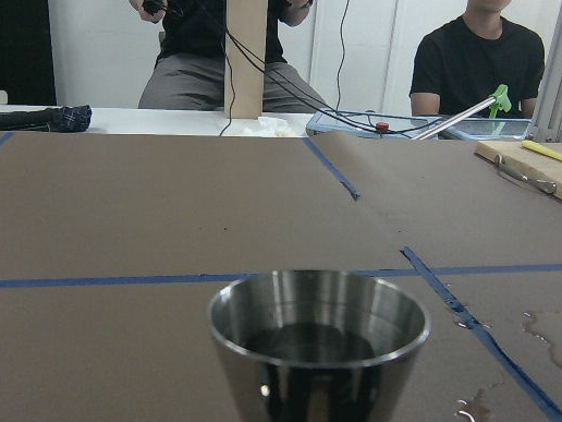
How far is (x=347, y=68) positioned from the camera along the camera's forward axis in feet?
8.739

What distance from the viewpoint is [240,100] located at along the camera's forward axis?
130.4 cm

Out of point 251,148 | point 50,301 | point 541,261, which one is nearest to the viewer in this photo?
point 50,301

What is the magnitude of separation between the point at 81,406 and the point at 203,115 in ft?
3.806

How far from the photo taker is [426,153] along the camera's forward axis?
2.334 feet

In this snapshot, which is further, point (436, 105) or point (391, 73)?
point (391, 73)

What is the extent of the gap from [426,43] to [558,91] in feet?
3.636

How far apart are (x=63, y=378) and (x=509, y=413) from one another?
0.734 ft

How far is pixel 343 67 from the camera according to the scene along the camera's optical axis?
2657mm

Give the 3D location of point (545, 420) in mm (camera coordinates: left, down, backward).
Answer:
(-130, 103, -252)

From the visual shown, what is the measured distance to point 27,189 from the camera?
0.487 m

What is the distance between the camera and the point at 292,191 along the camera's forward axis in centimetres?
53.1

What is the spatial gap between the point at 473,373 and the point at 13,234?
1.134 feet

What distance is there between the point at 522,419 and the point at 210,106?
143.4 cm

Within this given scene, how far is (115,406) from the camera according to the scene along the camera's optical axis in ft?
0.787

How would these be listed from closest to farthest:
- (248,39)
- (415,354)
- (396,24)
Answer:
(415,354) < (248,39) < (396,24)

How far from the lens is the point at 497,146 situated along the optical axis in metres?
0.697

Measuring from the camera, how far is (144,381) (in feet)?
0.843

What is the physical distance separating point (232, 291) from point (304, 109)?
139.7 centimetres

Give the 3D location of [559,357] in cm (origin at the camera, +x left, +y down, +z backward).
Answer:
(-16.3, 8.5, -30.0)

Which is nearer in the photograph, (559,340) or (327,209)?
(559,340)

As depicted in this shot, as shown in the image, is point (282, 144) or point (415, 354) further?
point (282, 144)

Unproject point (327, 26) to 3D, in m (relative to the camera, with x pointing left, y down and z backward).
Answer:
(-0.233, -0.929, -2.560)
